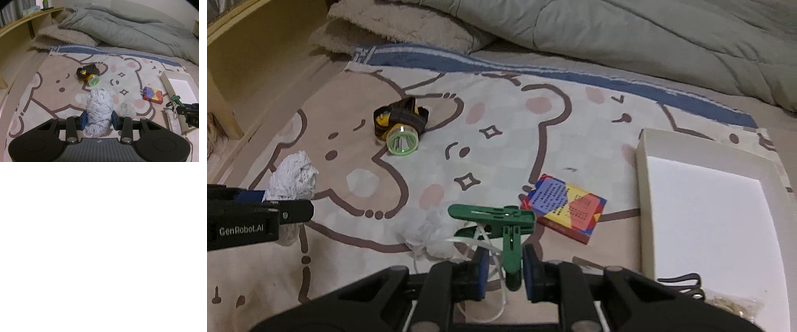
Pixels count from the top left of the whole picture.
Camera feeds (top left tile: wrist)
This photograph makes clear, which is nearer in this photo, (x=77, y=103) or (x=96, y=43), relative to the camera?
(x=77, y=103)

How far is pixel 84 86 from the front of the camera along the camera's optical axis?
0.379 m

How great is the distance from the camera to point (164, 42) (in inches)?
22.27

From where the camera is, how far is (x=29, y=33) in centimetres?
61.3

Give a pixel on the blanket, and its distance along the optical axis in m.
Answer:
(50,97), 0.314 m

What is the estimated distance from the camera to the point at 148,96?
33.2 cm

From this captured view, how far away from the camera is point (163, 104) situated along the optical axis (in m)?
0.325

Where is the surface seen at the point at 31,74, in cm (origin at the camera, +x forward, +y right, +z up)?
(39.6, -36.6, 9.1)

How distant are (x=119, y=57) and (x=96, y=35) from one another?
0.239m

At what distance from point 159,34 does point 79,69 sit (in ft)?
2.461

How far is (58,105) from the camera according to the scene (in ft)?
0.992

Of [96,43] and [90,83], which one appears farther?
[96,43]

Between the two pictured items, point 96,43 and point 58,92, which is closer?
point 58,92

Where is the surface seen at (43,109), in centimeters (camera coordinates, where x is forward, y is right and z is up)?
(27.6, -19.2, -6.5)

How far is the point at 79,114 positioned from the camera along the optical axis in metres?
0.294

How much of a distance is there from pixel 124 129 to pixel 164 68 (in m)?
0.570

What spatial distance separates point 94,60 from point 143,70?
26.7 centimetres

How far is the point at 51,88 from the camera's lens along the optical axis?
13.33 inches
